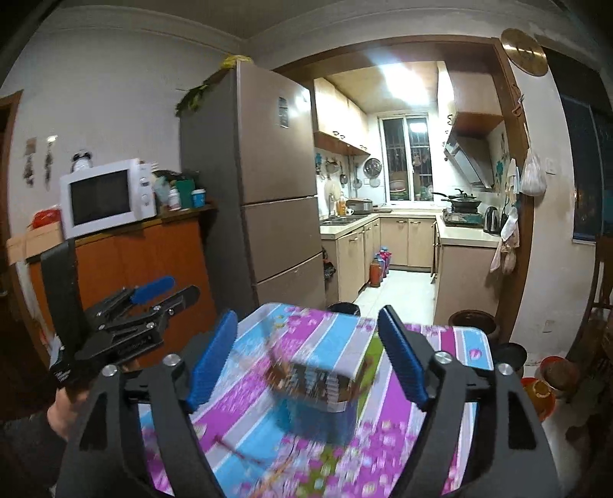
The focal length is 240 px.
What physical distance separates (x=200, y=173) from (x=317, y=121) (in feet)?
4.020

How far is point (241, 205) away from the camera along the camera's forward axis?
0.958 metres

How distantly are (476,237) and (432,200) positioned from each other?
6.676 feet

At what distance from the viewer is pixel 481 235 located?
1.394m

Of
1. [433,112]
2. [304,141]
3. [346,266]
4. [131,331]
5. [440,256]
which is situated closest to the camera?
[131,331]

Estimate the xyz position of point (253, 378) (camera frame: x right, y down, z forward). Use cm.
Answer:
(-13.2, 30.2, 50.1)

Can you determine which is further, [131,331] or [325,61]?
[325,61]

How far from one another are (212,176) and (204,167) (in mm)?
99

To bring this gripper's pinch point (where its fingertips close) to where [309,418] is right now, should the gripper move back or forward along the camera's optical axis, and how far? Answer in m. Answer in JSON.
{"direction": "forward", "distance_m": 0.169}

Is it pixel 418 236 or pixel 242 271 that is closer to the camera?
pixel 242 271

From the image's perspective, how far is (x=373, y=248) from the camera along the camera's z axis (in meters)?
2.805

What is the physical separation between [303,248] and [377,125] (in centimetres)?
287.2

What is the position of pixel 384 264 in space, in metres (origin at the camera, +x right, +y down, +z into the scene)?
(0.957, 0.134, 2.829)

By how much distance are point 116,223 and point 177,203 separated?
0.300 metres

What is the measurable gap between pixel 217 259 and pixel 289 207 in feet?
1.497

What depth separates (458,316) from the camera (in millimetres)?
1348

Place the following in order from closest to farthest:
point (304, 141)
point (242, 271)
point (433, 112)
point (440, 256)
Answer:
point (242, 271)
point (304, 141)
point (440, 256)
point (433, 112)

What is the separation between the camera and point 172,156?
1185 millimetres

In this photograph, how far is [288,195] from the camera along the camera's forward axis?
116.2 cm

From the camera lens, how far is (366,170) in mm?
3372

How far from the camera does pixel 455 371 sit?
6.5 cm

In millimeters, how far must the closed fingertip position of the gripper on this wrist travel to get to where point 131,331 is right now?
136

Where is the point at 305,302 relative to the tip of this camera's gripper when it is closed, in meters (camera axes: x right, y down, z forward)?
(-0.013, 0.247, 1.224)

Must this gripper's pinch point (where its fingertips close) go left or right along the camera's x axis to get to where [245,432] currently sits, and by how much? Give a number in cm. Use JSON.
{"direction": "left", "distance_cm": 12.0}

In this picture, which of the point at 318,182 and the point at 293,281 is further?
the point at 318,182

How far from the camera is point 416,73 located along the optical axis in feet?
5.480

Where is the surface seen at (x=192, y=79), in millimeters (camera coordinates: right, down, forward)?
(-794, -1200, 1145)
